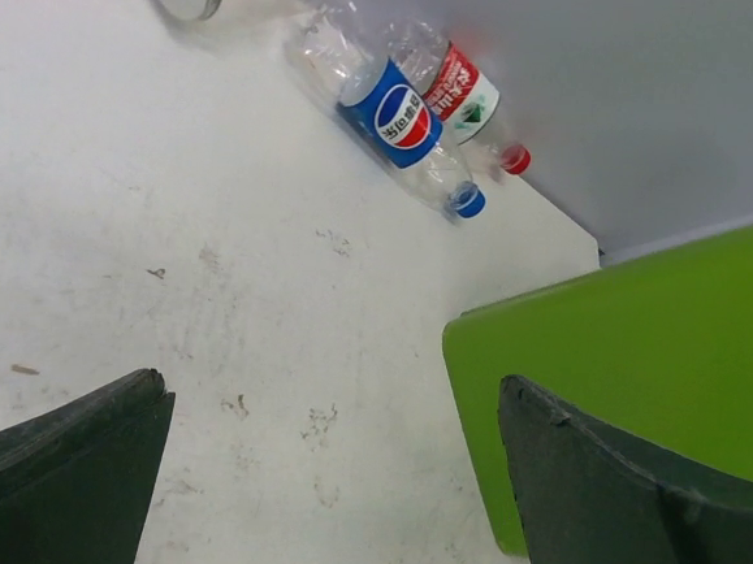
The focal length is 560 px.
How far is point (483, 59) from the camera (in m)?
0.536
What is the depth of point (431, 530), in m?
0.457
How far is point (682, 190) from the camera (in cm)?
71.1
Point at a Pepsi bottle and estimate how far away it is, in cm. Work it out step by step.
Location: (350, 72)
Opposite edges: (368, 139), (418, 93)
Span in the image = sqrt((418 - 368)^2 + (139 - 93)^2) = 68 px
True span: about 5.5 cm
Depth = focal length * true span / span in the image = 560 * 5.5 / 68 = 45.3 cm
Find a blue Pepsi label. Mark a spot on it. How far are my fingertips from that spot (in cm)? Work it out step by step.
Where the fingertips would meet: at (329, 383), depth: about 14.9 cm
Blue Pepsi label: at (392, 113), depth: about 45.6 cm
Ahead = object depth - fingertip depth = 45.6 - 14.9 = 30.7 cm
Right of the fingertips: about 4.0 cm
Down from the fingertips: about -18.4 cm
Distance = sqrt(ahead^2 + right^2 + down^2) = sqrt(30.7^2 + 4.0^2 + (-18.4)^2) = 36.0 cm
